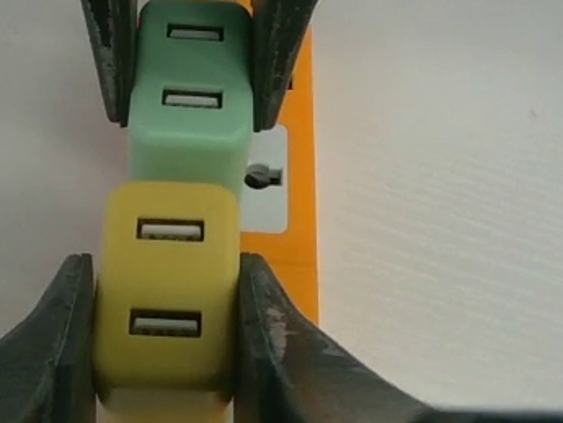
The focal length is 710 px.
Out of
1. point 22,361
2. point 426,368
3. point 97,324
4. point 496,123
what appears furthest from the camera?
point 496,123

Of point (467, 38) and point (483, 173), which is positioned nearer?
point (483, 173)

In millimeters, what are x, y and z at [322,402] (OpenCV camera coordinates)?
(4, 20, 77)

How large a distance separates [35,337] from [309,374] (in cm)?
3.8

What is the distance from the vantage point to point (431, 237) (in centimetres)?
22.2

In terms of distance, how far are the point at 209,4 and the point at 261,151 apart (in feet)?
0.155

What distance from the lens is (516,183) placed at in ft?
0.771

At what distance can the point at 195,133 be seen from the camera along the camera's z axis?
0.138 meters

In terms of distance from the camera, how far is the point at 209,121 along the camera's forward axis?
0.139m

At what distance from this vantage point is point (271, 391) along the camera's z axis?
0.266 feet

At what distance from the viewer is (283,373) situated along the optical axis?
8.6 cm

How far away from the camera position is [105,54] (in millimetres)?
133

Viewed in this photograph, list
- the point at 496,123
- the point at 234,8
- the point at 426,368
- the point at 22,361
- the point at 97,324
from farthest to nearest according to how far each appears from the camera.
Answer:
the point at 496,123 → the point at 426,368 → the point at 234,8 → the point at 97,324 → the point at 22,361

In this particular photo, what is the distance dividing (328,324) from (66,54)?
128mm

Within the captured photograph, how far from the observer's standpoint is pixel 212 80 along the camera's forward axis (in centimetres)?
14.3

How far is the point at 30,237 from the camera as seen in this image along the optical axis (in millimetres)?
206

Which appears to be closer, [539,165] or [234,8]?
[234,8]

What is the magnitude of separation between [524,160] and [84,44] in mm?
153

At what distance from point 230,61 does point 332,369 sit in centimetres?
7.7

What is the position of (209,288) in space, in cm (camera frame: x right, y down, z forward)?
(-1.3, 1.4, 12.5)

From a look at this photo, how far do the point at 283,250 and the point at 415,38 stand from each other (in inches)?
4.52

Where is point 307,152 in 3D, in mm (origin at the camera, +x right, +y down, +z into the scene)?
(6, -16, 196)

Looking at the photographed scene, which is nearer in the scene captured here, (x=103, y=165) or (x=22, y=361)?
(x=22, y=361)
